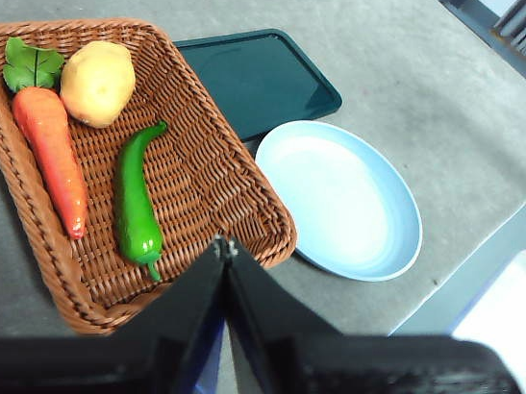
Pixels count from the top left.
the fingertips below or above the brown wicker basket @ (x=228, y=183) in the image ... Below
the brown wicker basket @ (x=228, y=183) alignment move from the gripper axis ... Right by 0.3 cm, then down by 8.5 cm
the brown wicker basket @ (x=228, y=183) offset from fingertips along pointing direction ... 25.5 cm
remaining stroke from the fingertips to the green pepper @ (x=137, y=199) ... 20.5 cm
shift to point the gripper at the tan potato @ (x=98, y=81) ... Left by 10.9 cm, then up by 0.7 cm
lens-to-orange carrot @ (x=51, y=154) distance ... 34.8 cm
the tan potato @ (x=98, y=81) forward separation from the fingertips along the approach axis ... 26.4 cm
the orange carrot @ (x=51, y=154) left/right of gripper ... Left
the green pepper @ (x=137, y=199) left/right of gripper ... Left
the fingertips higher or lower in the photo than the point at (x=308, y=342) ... Higher
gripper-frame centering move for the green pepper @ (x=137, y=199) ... Left by 7.1 cm, then down by 7.9 cm
